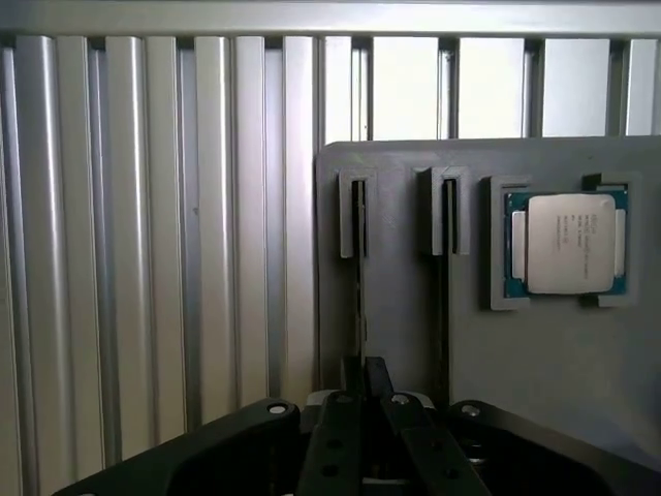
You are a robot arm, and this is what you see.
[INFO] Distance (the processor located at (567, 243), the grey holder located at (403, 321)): 7.8 centimeters.
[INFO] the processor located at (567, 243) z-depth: 17.1 centimeters.
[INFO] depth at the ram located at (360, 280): 18.1 centimeters.
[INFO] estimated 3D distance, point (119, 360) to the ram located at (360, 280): 12.1 centimeters.
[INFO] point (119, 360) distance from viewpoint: 19.2 centimeters.
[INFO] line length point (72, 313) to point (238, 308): 7.8 centimeters.
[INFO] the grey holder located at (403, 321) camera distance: 18.6 centimeters.
